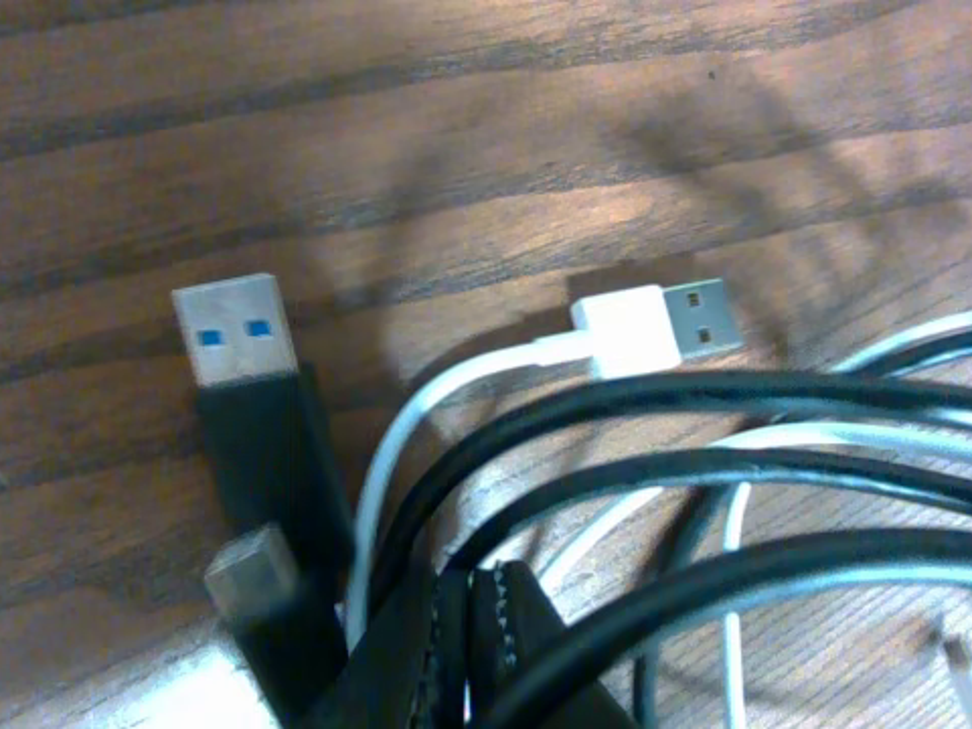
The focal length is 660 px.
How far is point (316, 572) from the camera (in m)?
0.09
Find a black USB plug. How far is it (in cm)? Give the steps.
Pixel: (264, 418)
Edges: (227, 279), (302, 572)
Apparent size = √((302 − 227)² + (572 − 279)²) = 302 px
True size ≈ 4.0 cm
Distance from the camera = focal length × true size / apparent size = 660 × 4.0 / 302 = 8.7 cm
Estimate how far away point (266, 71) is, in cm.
8.2
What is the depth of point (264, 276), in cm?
8.5
